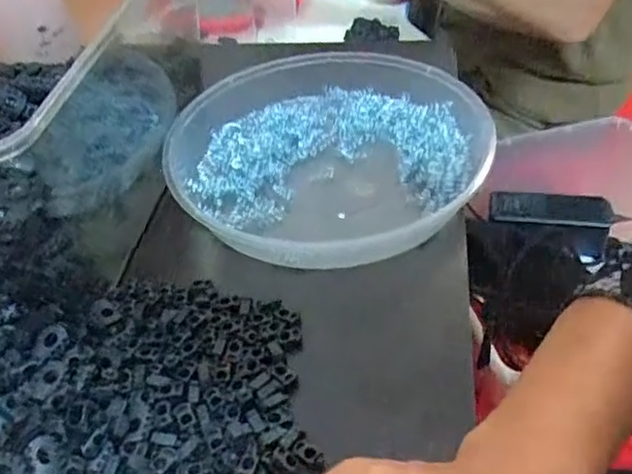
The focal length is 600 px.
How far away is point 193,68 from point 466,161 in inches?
9.99

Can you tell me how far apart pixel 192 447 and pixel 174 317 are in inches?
3.36

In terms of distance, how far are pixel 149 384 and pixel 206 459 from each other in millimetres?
56

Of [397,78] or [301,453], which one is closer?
[301,453]

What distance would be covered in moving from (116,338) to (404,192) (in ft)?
0.715

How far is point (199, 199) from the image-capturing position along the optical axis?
0.430 metres

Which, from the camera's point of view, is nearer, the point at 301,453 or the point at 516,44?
the point at 301,453

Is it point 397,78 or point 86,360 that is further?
point 397,78

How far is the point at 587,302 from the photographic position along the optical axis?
1.002 feet

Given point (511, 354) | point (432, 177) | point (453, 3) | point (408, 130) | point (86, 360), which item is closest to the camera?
point (86, 360)

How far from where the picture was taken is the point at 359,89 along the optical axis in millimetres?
523

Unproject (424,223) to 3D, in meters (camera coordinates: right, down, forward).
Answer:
(0.067, -0.008, 0.371)

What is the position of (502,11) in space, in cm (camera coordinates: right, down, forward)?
(21.0, -25.4, 67.1)

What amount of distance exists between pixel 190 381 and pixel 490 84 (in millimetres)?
681

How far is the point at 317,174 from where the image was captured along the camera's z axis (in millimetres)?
455

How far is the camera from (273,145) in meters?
0.472

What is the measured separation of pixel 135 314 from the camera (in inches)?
14.32

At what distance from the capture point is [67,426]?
0.972 feet

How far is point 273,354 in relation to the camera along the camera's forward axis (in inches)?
13.26

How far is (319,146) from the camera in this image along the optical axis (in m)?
0.474

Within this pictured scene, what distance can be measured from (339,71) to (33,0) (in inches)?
11.07

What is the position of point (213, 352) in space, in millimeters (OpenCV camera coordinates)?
(-58, 66, 343)

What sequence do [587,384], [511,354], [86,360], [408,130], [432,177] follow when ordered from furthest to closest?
[511,354]
[408,130]
[432,177]
[86,360]
[587,384]
